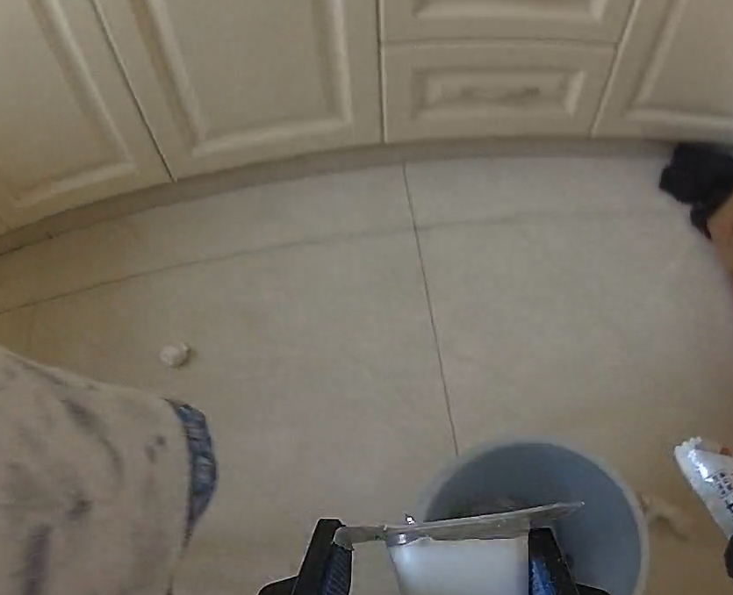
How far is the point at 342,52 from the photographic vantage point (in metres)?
0.851

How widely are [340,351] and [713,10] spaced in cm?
89.2

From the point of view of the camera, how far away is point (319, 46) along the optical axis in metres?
0.833

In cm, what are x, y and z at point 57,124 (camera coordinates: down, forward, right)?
(-33.2, 84.3, -54.7)

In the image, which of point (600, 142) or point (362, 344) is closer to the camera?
point (362, 344)

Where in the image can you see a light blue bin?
[606,491]

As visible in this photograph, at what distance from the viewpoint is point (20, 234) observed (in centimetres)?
104.2

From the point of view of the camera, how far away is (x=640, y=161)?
104.7 centimetres

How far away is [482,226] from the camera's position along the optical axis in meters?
0.960

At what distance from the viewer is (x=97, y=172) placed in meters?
0.967

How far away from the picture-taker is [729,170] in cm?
90.4

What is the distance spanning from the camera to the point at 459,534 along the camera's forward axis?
10.4 centimetres

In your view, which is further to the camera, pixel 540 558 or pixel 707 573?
pixel 707 573

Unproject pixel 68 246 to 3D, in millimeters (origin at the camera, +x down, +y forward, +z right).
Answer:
(-131, 1012, -606)

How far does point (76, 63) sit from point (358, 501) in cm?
81.7

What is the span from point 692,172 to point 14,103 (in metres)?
1.260

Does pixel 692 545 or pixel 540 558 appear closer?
pixel 540 558

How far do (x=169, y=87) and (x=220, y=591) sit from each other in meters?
0.790

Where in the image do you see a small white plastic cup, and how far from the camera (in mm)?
(461,584), 102 mm
